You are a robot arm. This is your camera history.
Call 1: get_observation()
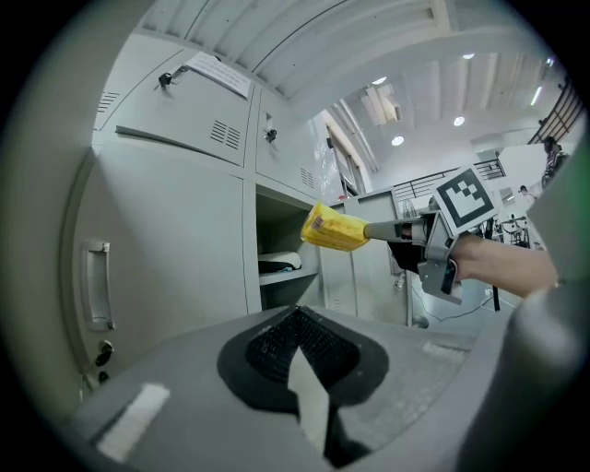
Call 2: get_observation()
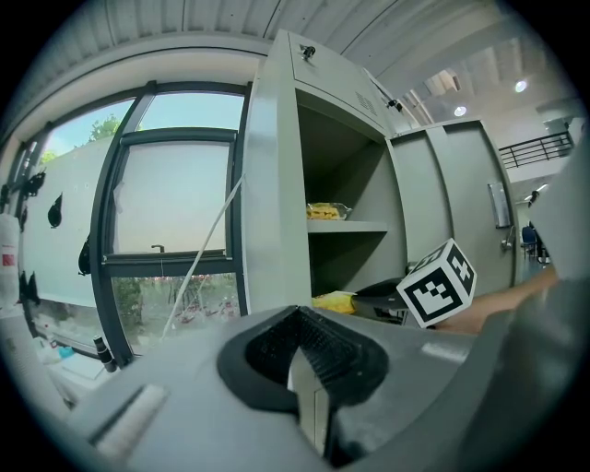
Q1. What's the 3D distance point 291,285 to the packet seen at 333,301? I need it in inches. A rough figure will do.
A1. 6 inches

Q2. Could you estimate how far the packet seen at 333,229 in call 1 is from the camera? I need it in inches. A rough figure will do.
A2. 9 inches

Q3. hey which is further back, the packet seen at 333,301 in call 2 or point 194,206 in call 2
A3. point 194,206 in call 2

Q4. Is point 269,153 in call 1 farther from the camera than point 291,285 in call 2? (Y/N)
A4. Y

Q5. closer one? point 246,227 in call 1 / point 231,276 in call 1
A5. point 231,276 in call 1

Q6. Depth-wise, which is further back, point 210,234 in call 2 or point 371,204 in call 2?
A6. point 210,234 in call 2

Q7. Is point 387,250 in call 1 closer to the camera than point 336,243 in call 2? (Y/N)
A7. Y

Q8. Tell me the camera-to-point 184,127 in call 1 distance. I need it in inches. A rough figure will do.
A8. 7 inches

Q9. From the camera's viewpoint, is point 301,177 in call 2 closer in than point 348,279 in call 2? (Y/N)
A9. Y

